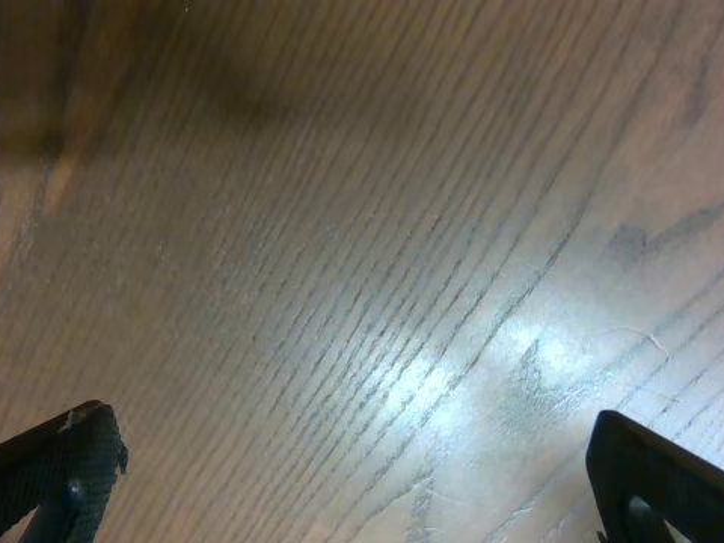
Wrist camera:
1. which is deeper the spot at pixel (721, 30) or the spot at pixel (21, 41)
the spot at pixel (721, 30)
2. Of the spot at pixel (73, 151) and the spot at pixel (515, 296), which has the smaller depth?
the spot at pixel (73, 151)
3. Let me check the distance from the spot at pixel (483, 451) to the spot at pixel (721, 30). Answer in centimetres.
18.5 cm
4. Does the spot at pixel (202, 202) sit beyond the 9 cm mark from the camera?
yes
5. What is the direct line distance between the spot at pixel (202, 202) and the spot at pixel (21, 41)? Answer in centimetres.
7.2 cm
